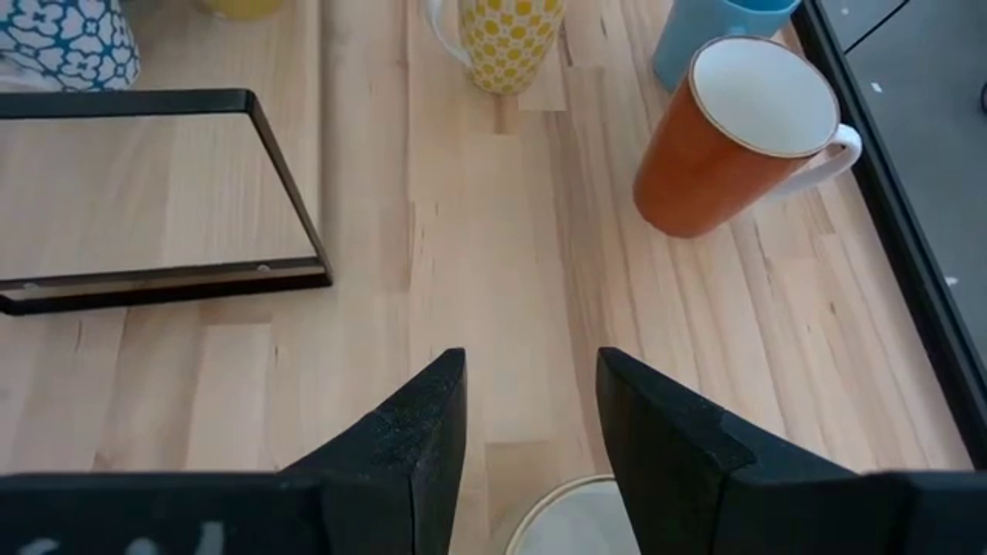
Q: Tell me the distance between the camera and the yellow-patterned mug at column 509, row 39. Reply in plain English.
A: Approximately 14.1 inches.
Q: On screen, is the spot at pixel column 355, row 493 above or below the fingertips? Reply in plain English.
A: In the photo, the spot at pixel column 355, row 493 is below the fingertips.
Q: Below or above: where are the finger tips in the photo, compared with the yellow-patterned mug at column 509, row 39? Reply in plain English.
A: The finger tips appear below the yellow-patterned mug at column 509, row 39 in the photo.
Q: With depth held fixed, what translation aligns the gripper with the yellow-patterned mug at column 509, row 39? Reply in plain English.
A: The move is 0.0 inches left and 3.6 inches up.
